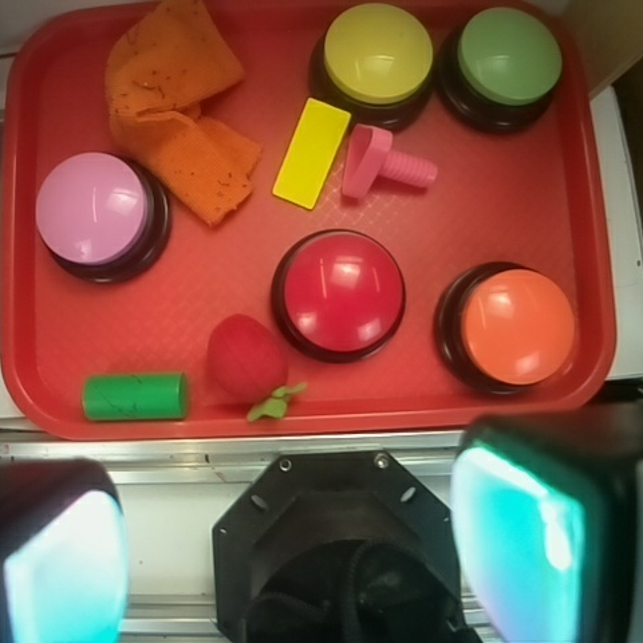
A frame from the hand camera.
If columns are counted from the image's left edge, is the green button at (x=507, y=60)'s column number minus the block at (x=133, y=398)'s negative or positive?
Positive
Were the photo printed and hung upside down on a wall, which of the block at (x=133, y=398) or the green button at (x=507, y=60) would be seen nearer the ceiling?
The block
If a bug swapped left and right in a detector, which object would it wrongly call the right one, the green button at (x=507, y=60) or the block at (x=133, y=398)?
The block
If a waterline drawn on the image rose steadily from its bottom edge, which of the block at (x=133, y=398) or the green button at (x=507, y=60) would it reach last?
The green button
